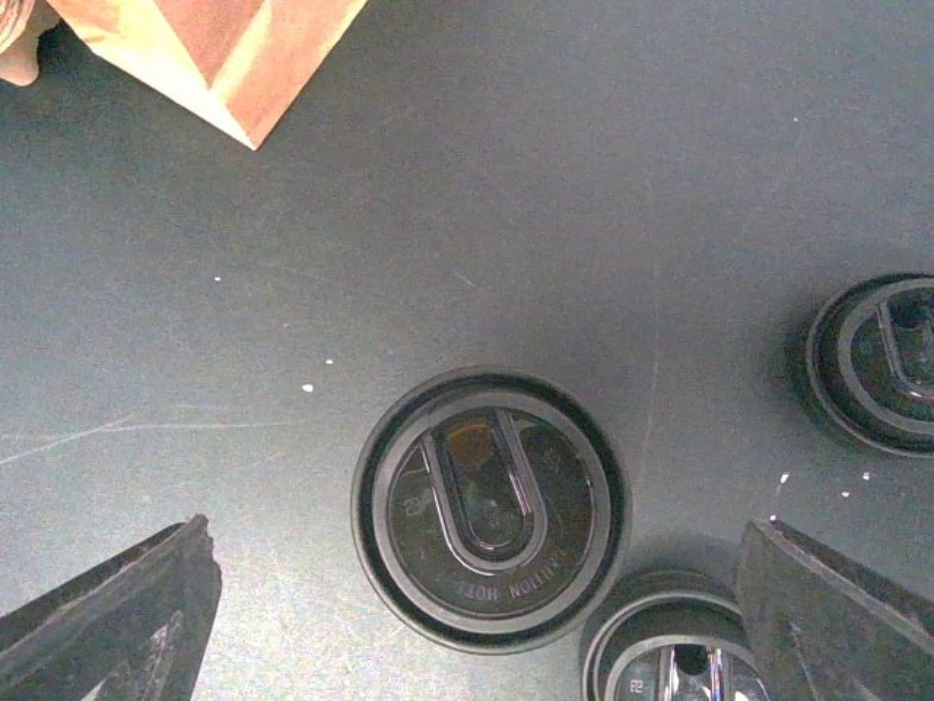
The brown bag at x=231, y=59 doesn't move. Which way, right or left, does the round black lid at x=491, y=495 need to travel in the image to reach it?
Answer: left
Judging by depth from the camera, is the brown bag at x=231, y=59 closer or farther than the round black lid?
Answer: farther
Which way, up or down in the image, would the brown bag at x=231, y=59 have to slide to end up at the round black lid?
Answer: down
